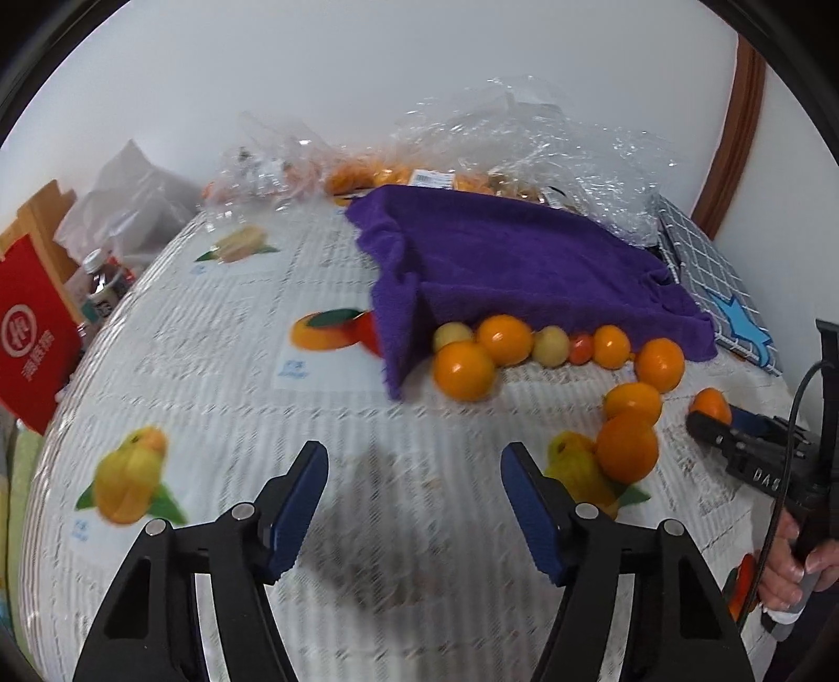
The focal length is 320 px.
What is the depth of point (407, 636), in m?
0.095
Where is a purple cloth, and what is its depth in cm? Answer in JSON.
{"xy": [461, 256], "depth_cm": 28.3}
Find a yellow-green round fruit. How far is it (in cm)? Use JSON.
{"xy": [551, 347], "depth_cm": 19.3}
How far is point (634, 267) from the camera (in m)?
0.317
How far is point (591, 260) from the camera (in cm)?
31.9
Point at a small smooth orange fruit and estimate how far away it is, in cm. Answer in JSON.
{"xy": [505, 337], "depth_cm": 18.7}
